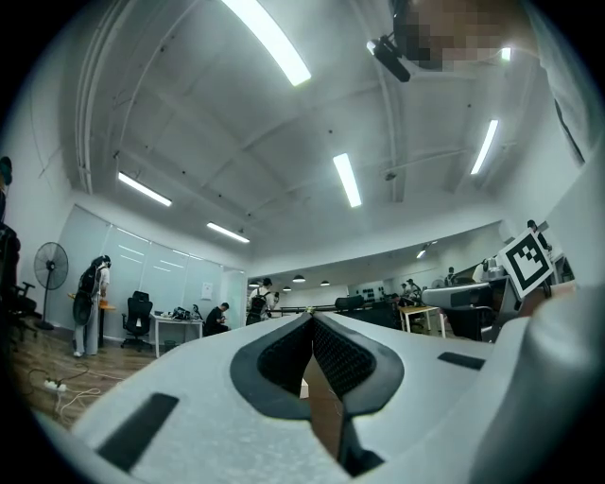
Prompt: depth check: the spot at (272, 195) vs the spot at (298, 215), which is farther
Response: That's the spot at (298, 215).

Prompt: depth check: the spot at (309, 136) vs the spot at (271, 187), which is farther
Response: That's the spot at (271, 187).

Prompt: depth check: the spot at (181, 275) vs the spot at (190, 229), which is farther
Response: That's the spot at (190, 229).

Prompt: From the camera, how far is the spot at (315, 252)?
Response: The camera is 4.08 m from the spot at (315, 252).

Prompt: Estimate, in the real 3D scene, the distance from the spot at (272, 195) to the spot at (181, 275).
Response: Looks like 3.20 m.

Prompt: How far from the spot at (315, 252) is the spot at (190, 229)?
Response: ~3.71 m

